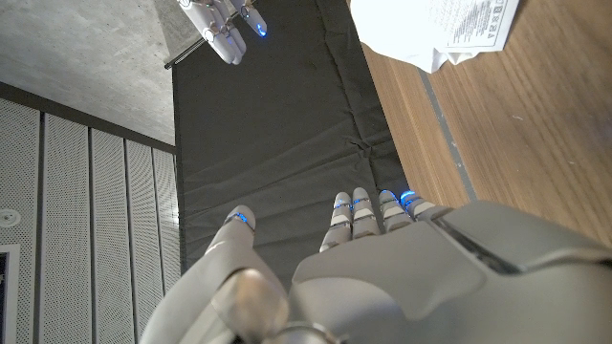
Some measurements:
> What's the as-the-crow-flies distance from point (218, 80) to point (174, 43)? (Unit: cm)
It comes to 34.1 cm.
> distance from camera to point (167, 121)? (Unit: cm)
151.5 cm or so.
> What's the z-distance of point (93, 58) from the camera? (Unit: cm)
Point (93, 58) sits about 97.8 cm away.
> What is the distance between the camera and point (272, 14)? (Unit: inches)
The camera is 32.5 in from point (272, 14).
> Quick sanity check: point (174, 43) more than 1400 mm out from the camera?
No.
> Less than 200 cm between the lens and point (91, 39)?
Yes.
